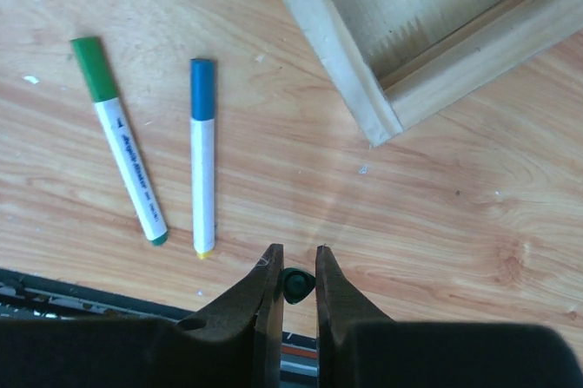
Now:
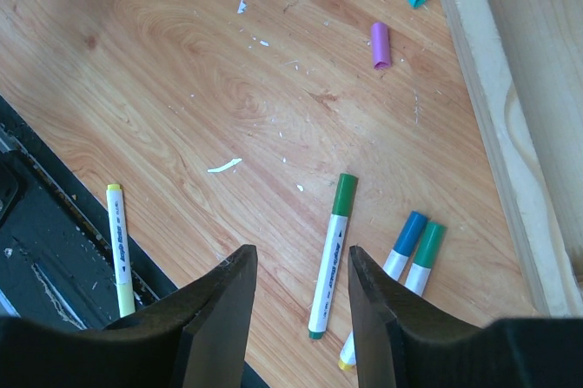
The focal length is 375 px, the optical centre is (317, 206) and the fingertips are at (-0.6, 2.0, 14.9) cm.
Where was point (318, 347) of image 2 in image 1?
[170, 247]
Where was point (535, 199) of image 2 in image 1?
[313, 5]
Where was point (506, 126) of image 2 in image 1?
out of view
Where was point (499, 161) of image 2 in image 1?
out of view
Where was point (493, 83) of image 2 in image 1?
out of view
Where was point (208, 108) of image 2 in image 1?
out of view
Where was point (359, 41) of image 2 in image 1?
out of view
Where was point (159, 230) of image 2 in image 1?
out of view
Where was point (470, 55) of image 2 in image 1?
out of view
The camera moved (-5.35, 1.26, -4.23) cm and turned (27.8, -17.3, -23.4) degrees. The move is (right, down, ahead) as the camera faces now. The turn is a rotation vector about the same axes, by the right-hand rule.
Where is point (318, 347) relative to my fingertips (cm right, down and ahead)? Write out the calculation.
Same point in image 1: (170, 247)
Lens distortion: small
Corrected for the turn = (170, 247) rotated by (-27.8, 17.3, 23.4) degrees = (234, 394)
Parallax in x = 234 - 318 = -84 px
Pixels from centre = 234 - 317 = -83 px
Depth = (focal length * move right - pixels from centre * move ahead) / parallax = (375 * (-5.35) - (-83) * (-4.23)) / (-84) = (-2006.25 - 351.09) / (-84) = -2357.34 / (-84) = 28.1 cm
Right of the camera = (x - centre x) * depth / focal length = (318 - 317) * 28.1 / 375 = 0.1 cm
Down from the camera = (y - centre y) * depth / focal length = (347 - 206) * 28.1 / 375 = 10.6 cm
Offset = (right, down, depth) - fingertips = (0.1, 10.6, 28.1) - (-0.6, 2.0, 14.9) = (0.7, 8.6, 13.2) cm
If I closed now, would that point be between the fingertips? no
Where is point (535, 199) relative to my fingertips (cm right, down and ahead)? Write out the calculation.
Same point in image 1: (313, 5)
Lens distortion: small
Corrected for the turn = (313, 5) rotated by (-27.8, 17.3, 23.4) degrees = (464, 231)
Parallax in x = 464 - 535 = -71 px
Pixels from centre = 464 - 317 = 147 px
Depth = (focal length * move right - pixels from centre * move ahead) / parallax = (375 * (-5.35) - 147 * (-4.23)) / (-71) = (-2006.25 - (-621.81)) / (-71) = -1384.44 / (-71) = 19.5 cm
Right of the camera = (x - centre x) * depth / focal length = (535 - 317) * 19.5 / 375 = 11.3 cm
Down from the camera = (y - centre y) * depth / focal length = (199 - 206) * 19.5 / 375 = -0.4 cm
Offset = (right, down, depth) - fingertips = (11.3, -0.4, 19.5) - (-0.6, 2.0, 14.9) = (11.9, -2.4, 4.6) cm
If I closed now, would that point be between the fingertips? no
